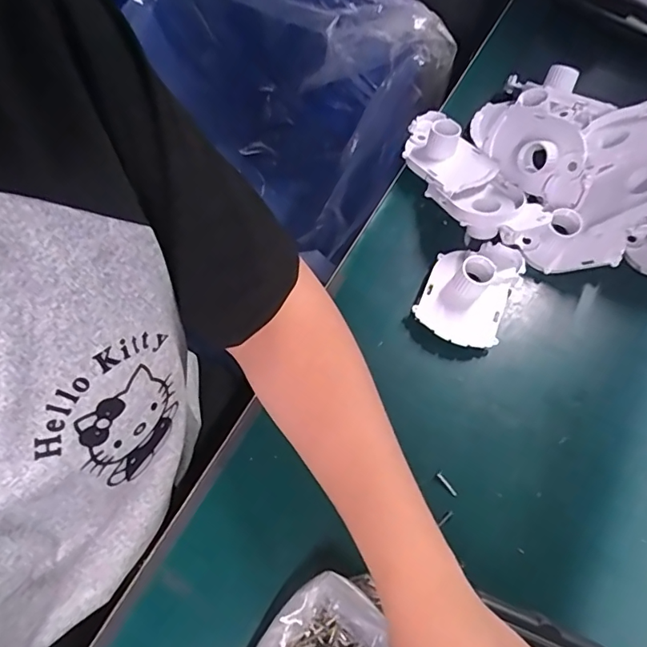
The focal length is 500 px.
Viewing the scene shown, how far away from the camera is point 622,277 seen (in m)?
0.440

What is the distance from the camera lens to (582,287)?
43.9 centimetres

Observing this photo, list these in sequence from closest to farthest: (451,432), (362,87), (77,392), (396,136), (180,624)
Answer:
(77,392) < (180,624) < (451,432) < (396,136) < (362,87)

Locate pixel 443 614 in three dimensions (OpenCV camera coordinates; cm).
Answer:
(6.0, 14.5, 25.0)

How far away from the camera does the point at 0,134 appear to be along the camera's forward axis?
192 millimetres

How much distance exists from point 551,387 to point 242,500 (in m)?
0.253

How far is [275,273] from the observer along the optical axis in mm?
312

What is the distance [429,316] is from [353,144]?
0.465 meters

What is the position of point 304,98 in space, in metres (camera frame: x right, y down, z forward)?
(-0.033, -0.396, 0.884)

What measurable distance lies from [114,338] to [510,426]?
0.947 feet

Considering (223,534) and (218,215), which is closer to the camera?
(218,215)

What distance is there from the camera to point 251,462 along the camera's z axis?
35.8 cm

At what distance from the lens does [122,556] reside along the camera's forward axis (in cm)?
33.7

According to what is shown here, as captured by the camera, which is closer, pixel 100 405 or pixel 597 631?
pixel 100 405

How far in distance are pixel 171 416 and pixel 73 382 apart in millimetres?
77

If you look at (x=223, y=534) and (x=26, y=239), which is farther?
(x=223, y=534)

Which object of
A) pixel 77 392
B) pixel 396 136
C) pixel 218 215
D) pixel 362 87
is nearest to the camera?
pixel 77 392

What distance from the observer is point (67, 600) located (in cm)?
32.3

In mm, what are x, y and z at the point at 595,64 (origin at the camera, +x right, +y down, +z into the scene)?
(317, -302, 584)

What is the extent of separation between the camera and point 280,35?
0.797 metres

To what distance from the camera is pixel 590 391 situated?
399 mm

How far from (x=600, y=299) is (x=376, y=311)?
202 mm
